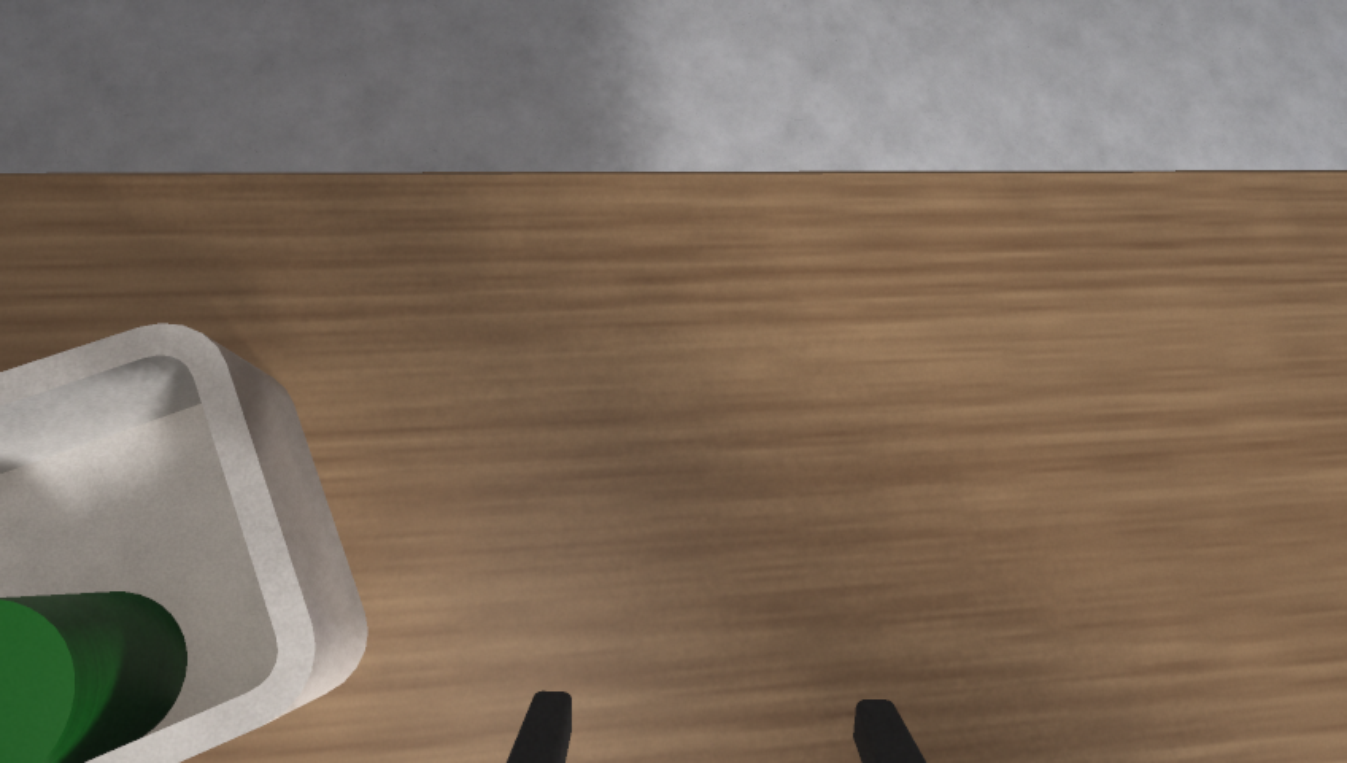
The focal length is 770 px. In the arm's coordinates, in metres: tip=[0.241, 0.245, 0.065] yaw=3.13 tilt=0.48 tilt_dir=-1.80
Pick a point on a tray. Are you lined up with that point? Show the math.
Tray: pixel (170, 525)
Spot straight below the gripper: (665, 664)
Error right in the picture ≈ -0.133 m
Error up in the picture ≈ 0.033 m
Picture right, in the arm's axes = (cos(yaw), sin(yaw)) = (cos(3.13), sin(3.13)) = (-1.000, 0.012)
Picture up, in the arm's axes = (-sin(yaw), cos(yaw)) = (-0.012, -1.000)
Move = error right * picture right + error up * picture up = -0.133 * (-1.000, 0.012) + 0.033 * (-0.012, -1.000) = (0.133, -0.035) m
Target = tip + move = (0.241, 0.245) + (0.133, -0.035) = (0.374, 0.210) m
Length of the move = sqrt(0.133^2 + (-0.035)^2) = 0.138 m
Lined up (within 0.02 m)? 0.138 >= 0.02, so no
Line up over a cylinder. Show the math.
Cylinder: pixel (84, 674)
Spot straight below the gripper: (665, 664)
Error right in the picture ≈ -0.124 m
Error up in the picture ≈ 0.002 m
Picture right, in the arm's axes = (cos(yaw), sin(yaw)) = (cos(3.13), sin(3.13)) = (-1.000, 0.012)
Picture up, in the arm's axes = (-sin(yaw), cos(yaw)) = (-0.012, -1.000)
Move = error right * picture right + error up * picture up = -0.124 * (-1.000, 0.012) + 0.002 * (-0.012, -1.000) = (0.124, -0.003) m
Target = tip + move = (0.241, 0.245) + (0.124, -0.003) = (0.365, 0.242) m
Length of the move = sqrt(0.124^2 + (-0.003)^2) = 0.124 m
Lined up already (within 0.02 m)? 0.124 >= 0.02, so no
